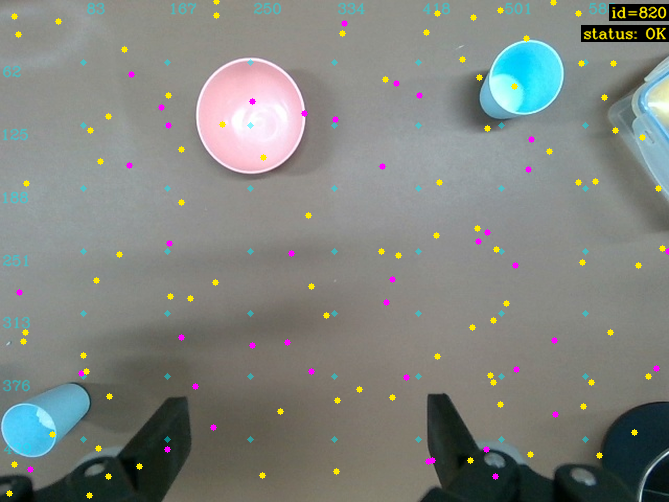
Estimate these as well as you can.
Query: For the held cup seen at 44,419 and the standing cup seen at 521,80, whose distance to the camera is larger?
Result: The held cup is further away.
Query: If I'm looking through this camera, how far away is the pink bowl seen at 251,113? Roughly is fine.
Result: It's 51 cm away.
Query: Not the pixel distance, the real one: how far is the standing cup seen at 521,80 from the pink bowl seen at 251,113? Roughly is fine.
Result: Looks like 33 cm.
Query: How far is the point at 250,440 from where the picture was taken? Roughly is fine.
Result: Around 60 cm.
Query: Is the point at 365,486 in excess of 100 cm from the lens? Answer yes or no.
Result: no
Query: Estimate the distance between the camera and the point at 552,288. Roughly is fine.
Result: The depth is 53 cm.
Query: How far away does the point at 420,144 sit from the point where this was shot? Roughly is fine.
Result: The point at 420,144 sits about 51 cm away.
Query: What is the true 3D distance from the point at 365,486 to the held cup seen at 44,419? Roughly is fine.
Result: Close to 47 cm.
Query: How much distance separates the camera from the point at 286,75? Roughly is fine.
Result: Estimated at 47 cm.
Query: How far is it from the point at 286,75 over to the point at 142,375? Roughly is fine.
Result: My estimate is 47 cm.
